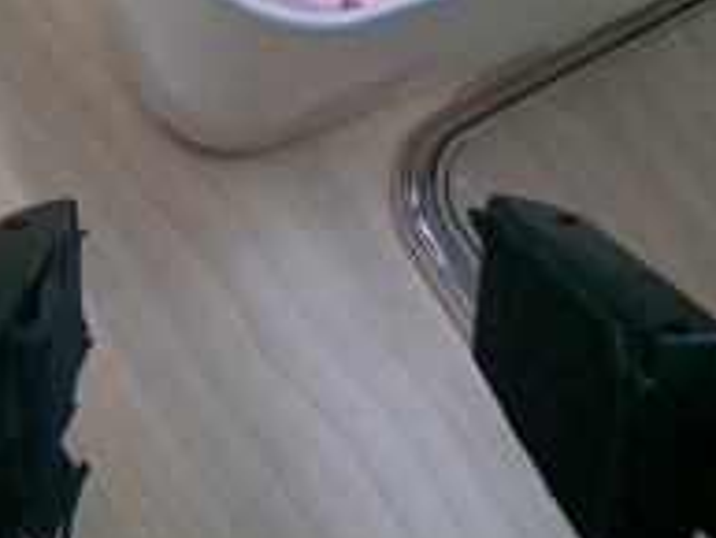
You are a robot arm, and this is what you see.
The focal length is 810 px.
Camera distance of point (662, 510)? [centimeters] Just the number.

8.1

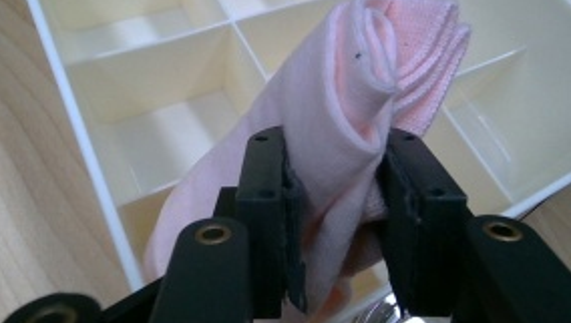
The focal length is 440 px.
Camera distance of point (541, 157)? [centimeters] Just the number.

21.0

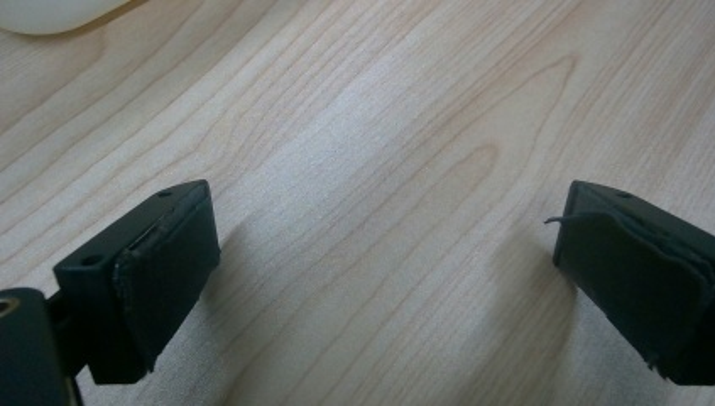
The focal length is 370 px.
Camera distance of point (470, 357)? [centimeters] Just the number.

8.8

